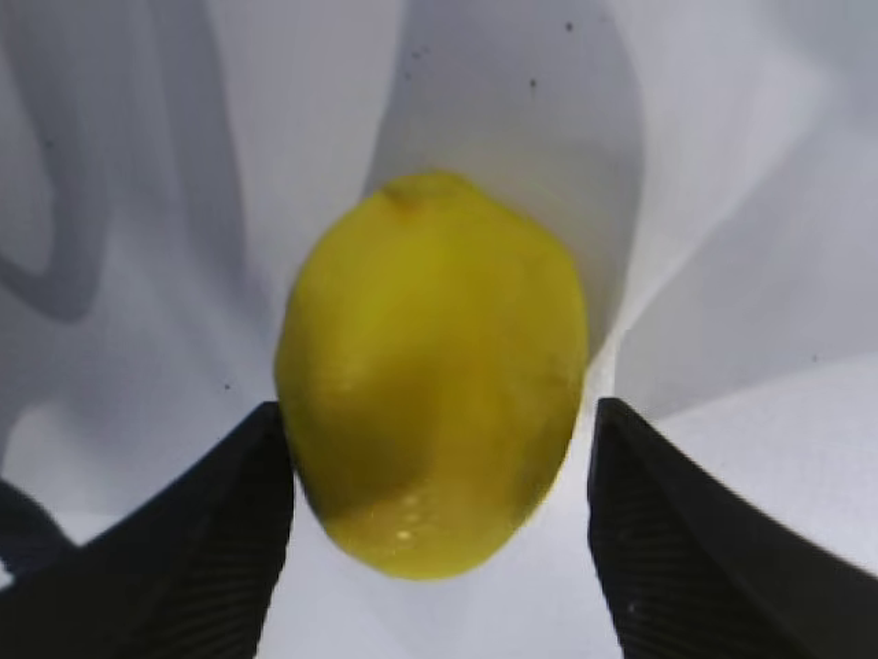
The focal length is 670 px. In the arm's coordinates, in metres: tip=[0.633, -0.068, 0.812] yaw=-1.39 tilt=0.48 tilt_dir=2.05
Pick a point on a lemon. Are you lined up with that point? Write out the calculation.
Lemon: at (432, 433)
Where the gripper would land: (435, 446)
Error right in the picture: about 0.005 m
Error up in the picture: about 0.016 m
Picture right, in the arm's axes = (cos(yaw), sin(yaw)) = (cos(-1.39), sin(-1.39)) = (0.180, -0.984)
Picture up, in the arm's axes = (-sin(yaw), cos(yaw)) = (0.984, 0.180)
Move = error right * picture right + error up * picture up = 0.005 * (0.180, -0.984) + 0.016 * (0.984, 0.180) = (0.017, -0.002) m
New position = tip + move = (0.633, -0.068) + (0.017, -0.002) = (0.650, -0.070) m
Length of the move = sqrt(0.017^2 + (-0.002)^2) = 0.017 m
Lined up (within 0.02 m)? 0.017 < 0.02, so yes
